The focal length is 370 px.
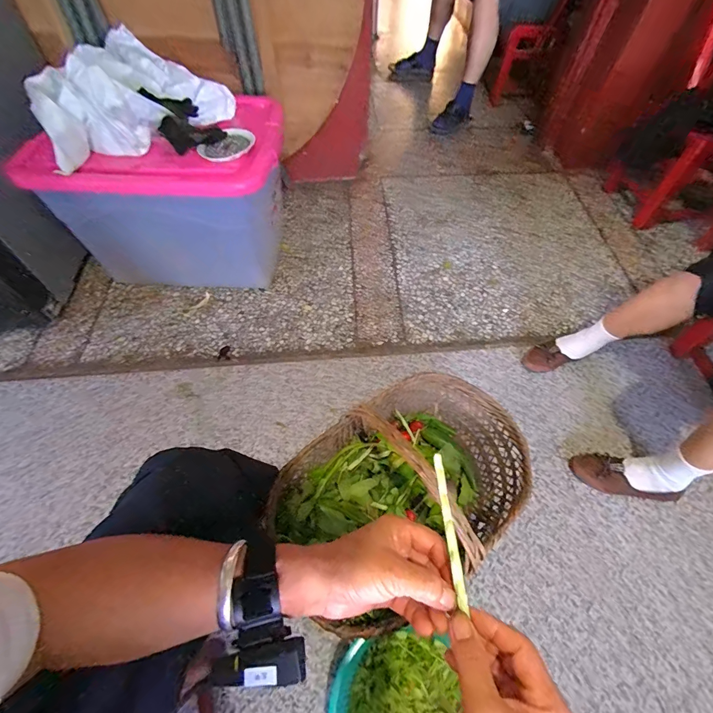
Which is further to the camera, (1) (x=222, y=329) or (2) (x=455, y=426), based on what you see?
(1) (x=222, y=329)

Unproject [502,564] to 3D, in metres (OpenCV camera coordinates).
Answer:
(0.312, 0.446, 0.792)

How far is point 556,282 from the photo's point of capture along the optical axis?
1250 millimetres

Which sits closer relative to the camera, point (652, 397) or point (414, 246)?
point (652, 397)

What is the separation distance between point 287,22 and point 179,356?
3.336ft

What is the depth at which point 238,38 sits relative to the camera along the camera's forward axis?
104.7 centimetres

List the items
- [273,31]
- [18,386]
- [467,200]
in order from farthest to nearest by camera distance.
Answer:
[467,200]
[273,31]
[18,386]

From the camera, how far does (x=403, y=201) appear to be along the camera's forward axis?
145.9 cm

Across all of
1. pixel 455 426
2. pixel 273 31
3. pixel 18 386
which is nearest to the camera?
pixel 455 426

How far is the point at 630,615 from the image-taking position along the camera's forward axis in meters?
0.749

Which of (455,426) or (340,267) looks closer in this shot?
(455,426)

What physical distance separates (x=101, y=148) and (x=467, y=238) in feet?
3.694

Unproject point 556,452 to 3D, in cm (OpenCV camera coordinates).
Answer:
(50.2, 23.9, 92.7)

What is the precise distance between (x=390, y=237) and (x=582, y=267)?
2.213 ft

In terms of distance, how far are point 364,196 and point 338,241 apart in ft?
0.897

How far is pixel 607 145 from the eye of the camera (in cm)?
147.3

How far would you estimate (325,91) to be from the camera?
124.1 centimetres

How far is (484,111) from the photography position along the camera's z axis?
1786 mm

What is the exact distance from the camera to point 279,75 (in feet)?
3.808

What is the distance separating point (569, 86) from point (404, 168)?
71.0 cm

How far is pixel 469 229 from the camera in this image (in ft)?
4.566

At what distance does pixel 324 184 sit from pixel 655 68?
121.9 centimetres

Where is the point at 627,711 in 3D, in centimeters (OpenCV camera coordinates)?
(48.7, 63.7, 66.5)
